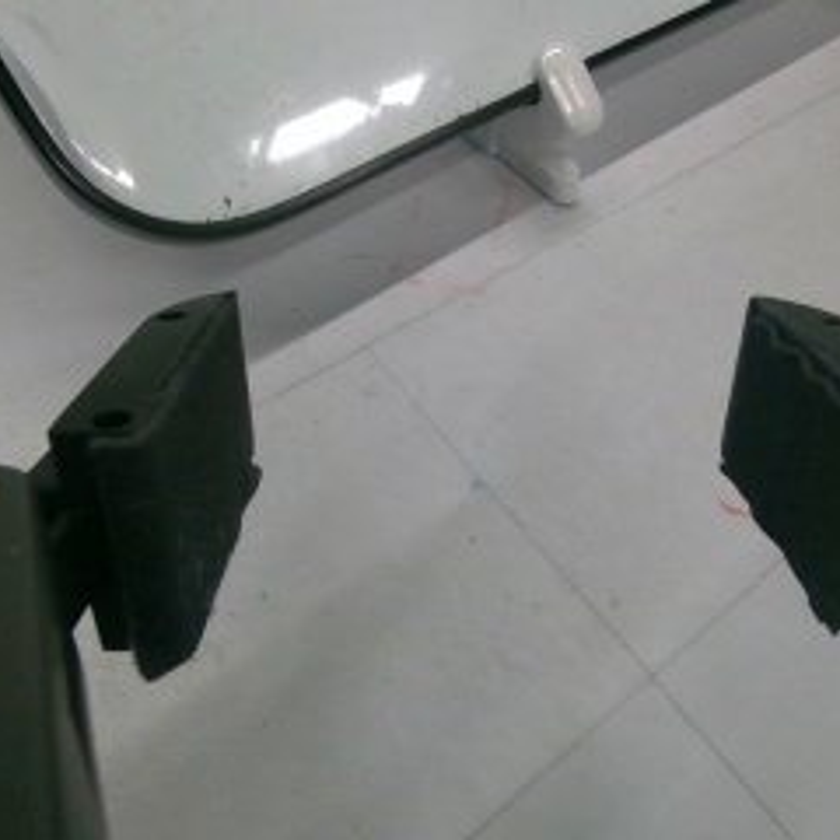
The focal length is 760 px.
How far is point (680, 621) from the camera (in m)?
0.146
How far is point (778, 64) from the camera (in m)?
0.248
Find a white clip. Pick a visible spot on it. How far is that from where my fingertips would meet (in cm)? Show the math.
Where the fingertips would meet: pixel (478, 387), depth ≈ 10.8 cm
White clip: pixel (530, 138), depth ≈ 19.5 cm
Ahead = object depth - fingertip depth = 19.5 - 10.8 = 8.7 cm
Right of the fingertips ≈ 1.7 cm
Down from the fingertips ≈ -6.8 cm
Straight-line distance = sqrt(ahead^2 + right^2 + down^2) = sqrt(8.7^2 + 1.7^2 + (-6.8)^2) = 11.2 cm
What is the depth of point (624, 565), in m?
0.151
